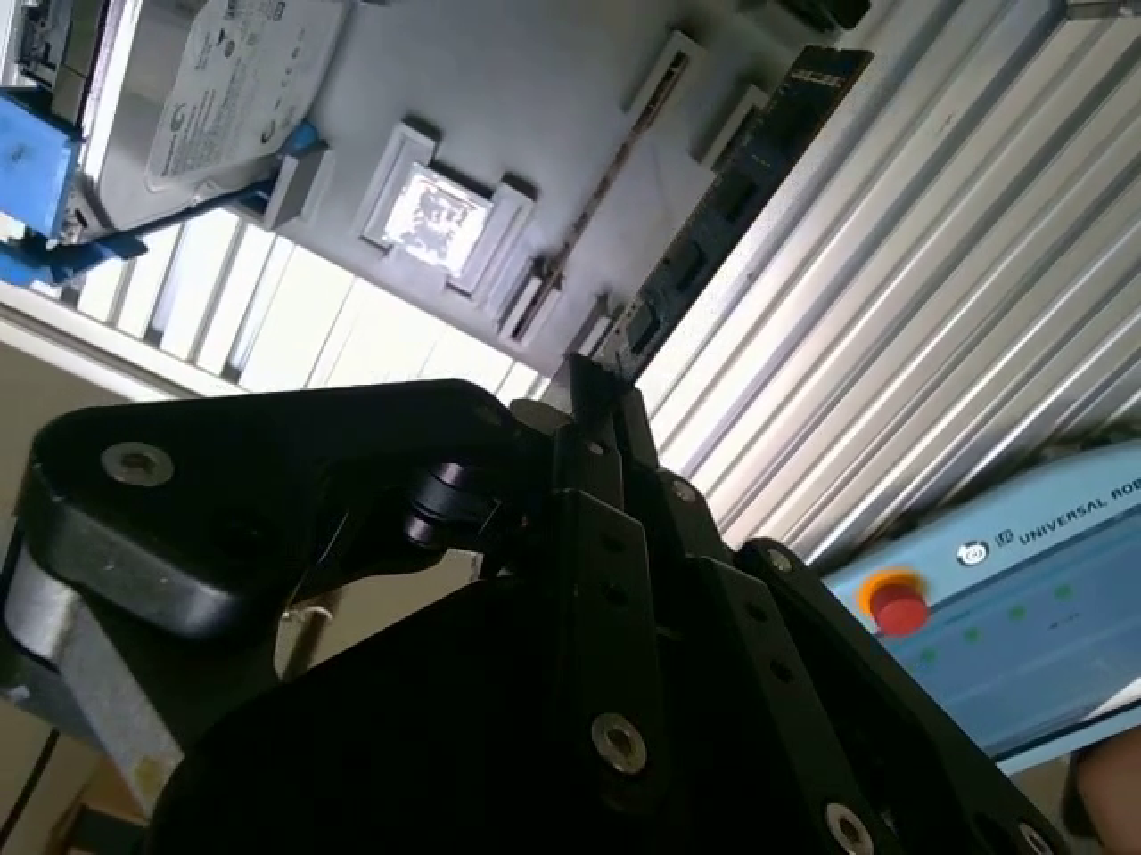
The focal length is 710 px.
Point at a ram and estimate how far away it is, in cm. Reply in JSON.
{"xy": [731, 198], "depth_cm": 13.8}
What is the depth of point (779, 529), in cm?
41.0
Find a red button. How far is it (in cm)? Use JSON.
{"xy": [901, 610], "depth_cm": 37.7}
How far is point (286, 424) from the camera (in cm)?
8.8
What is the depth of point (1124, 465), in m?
0.357
